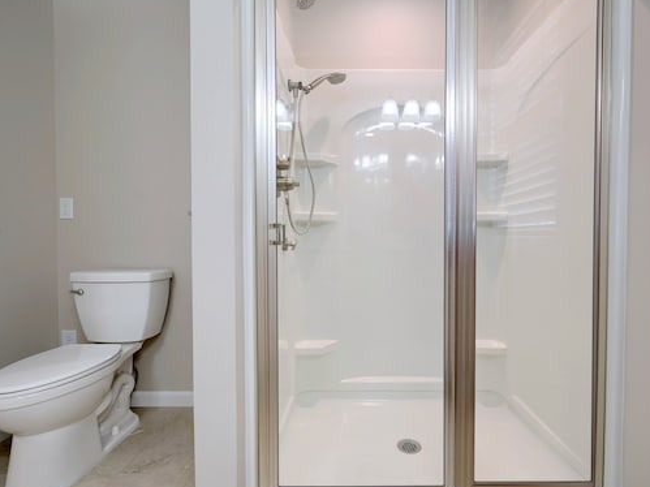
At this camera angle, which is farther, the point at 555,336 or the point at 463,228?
the point at 555,336

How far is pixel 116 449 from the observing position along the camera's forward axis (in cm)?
160

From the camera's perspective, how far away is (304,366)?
1.74 m

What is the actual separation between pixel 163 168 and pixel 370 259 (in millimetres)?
1260

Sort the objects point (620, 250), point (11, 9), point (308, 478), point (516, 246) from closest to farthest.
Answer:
point (620, 250) < point (308, 478) < point (516, 246) < point (11, 9)

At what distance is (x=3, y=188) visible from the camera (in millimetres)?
1714

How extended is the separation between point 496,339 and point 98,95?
2.37 meters

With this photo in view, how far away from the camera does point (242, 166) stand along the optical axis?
1.09 m

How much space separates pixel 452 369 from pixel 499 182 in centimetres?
74

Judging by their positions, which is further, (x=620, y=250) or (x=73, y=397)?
(x=73, y=397)

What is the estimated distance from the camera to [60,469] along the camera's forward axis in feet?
4.45

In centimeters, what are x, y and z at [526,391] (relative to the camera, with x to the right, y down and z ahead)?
(90, 65, 141)

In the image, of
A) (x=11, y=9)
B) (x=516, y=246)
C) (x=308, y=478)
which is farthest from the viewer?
(x=11, y=9)

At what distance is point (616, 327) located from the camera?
99 cm

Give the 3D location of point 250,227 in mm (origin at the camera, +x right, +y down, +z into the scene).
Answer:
(-233, -53, 1104)

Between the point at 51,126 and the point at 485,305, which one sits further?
the point at 51,126

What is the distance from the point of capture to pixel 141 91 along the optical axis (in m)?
1.92

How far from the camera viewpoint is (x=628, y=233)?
0.97 metres

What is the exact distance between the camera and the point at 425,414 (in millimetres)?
1516

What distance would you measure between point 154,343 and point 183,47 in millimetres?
1646

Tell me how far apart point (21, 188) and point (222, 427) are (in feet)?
5.38

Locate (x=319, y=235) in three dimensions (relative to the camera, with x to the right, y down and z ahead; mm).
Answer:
(-18, -46, 1822)

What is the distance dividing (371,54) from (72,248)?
1.95 m
